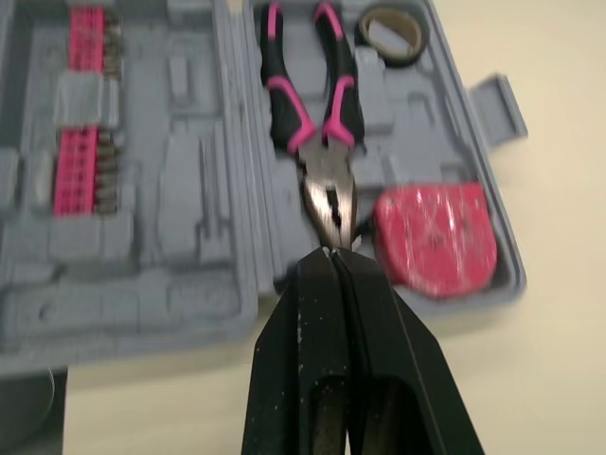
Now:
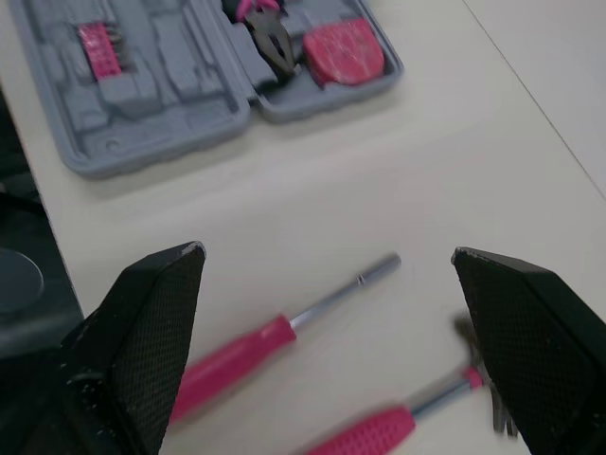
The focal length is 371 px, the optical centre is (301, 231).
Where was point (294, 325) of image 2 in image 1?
out of view
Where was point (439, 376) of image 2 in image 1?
out of view
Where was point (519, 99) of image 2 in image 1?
out of view
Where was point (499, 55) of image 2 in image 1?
out of view
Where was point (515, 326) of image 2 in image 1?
on the gripper
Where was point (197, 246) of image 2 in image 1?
on the gripper
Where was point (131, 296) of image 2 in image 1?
on the gripper
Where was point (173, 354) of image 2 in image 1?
on the gripper
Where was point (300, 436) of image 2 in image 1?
out of view
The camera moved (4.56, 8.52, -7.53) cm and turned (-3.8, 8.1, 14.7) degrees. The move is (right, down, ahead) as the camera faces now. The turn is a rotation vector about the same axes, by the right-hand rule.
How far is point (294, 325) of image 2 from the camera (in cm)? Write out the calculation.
In image 1: out of view, so can't triangulate
Estimated depth ~ 22.9 cm
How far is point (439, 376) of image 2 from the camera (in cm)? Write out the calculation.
In image 1: out of view, so can't triangulate
Estimated depth ~ 23.8 cm
